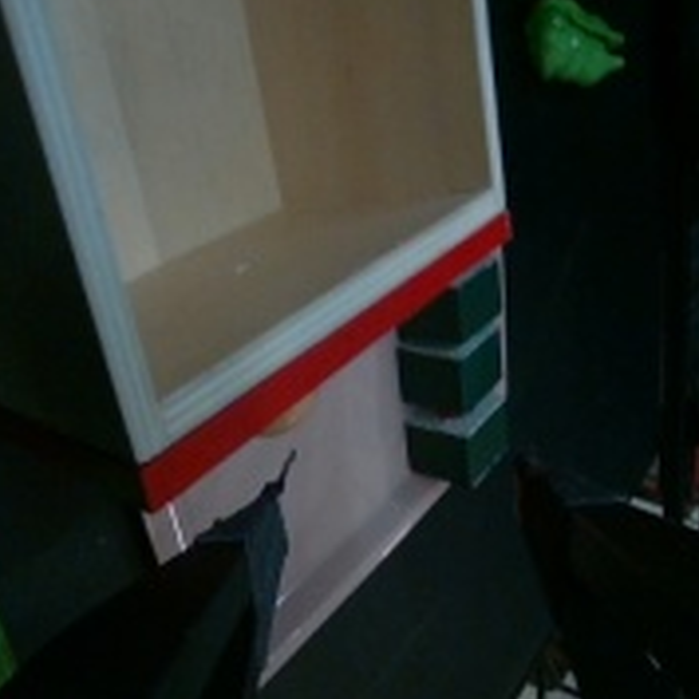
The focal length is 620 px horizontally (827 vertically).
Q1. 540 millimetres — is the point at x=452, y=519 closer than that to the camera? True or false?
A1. True.

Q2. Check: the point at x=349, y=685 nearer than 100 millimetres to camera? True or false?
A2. False.

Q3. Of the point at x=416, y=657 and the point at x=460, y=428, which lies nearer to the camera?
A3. The point at x=460, y=428.

